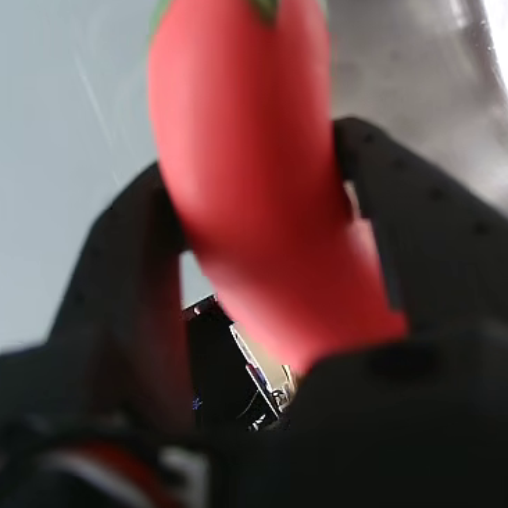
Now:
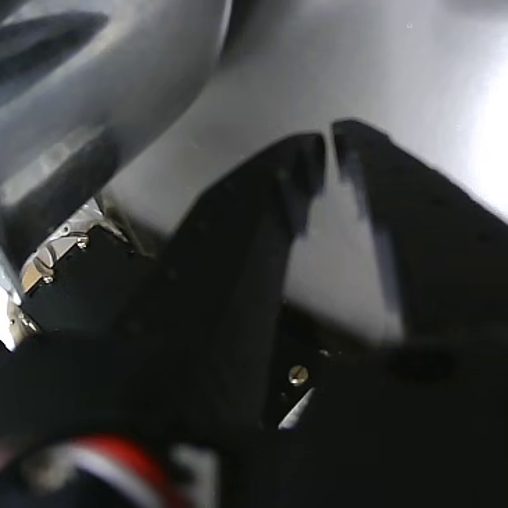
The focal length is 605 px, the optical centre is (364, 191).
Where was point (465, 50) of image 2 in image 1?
out of view
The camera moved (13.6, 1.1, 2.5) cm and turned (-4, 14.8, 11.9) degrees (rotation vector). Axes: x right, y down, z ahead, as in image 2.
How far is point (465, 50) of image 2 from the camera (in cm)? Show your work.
Match in image 1: out of view, so can't triangulate
Depth by eye ≈ 13.7 cm
